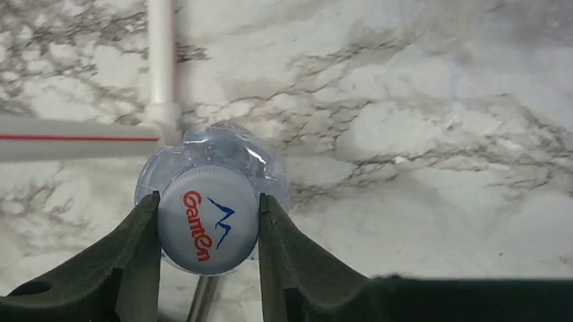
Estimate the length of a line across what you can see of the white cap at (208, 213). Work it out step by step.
Physical size ≈ 3.2 cm
Opposite edges: (208, 165), (208, 274)
Size in the image = 274 - 165 = 109 px
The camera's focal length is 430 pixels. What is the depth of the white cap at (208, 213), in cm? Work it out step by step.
Distance = focal length × physical size / size in the image = 430 × 3.2 / 109 = 12.6 cm
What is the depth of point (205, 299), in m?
0.382
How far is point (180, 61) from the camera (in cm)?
41.1
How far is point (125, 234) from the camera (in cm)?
10.7
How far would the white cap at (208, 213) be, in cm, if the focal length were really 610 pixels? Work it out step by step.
Distance = focal length × physical size / size in the image = 610 × 3.2 / 109 = 17.9 cm
